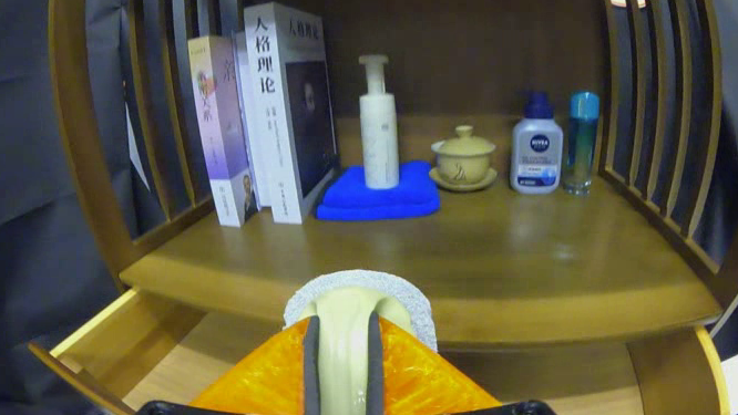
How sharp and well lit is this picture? It is adequately lit but a little soft and grainy, with darker areas at the sides.
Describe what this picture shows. A gripper holds a pale, rounded object in front of a wooden shelf with books, bottles, a folded blue cloth and a lidded tea bowl, above an open drawer.
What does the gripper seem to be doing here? It seems to be moving a pale object it is holding at the open drawer, though whether it is putting it in or taking it out is unclear.
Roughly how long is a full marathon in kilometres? About 42 kilometres
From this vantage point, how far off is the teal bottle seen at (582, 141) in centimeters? roughly 37.5 centimetres
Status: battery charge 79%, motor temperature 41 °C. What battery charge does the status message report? 79%
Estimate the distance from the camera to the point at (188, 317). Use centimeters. roughly 35.8 centimetres
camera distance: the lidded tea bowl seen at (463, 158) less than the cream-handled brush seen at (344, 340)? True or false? false
